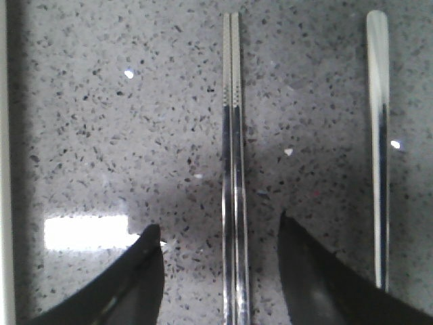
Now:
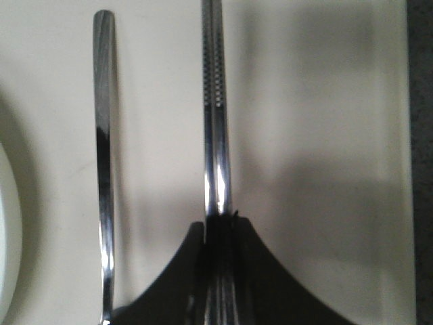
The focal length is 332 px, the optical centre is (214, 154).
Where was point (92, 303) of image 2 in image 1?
out of view
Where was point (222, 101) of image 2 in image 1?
moved
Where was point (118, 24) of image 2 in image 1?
out of view
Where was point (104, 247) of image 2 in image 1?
out of view
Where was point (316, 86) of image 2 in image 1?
out of view
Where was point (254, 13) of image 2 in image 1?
out of view
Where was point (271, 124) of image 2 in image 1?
out of view
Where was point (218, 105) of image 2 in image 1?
moved
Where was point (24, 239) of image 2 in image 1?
out of view
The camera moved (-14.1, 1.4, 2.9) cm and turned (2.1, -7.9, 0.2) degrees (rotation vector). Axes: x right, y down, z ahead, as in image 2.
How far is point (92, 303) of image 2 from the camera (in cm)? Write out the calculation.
Match in image 1: out of view, so can't triangulate
Depth by eye ≈ 15.9 cm
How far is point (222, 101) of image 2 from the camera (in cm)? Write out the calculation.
Match in image 1: it moved, so can't triangulate
Depth by eye ≈ 11.7 cm
